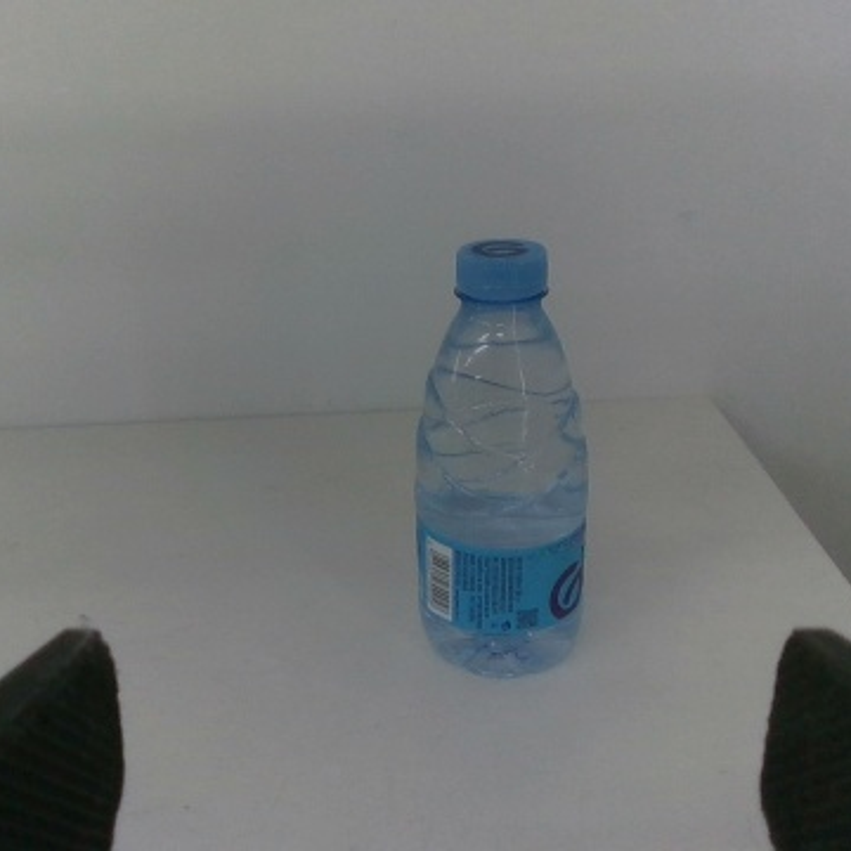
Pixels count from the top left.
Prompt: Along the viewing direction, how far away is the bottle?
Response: approximately 0.390 m

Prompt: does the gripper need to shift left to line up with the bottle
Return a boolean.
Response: false

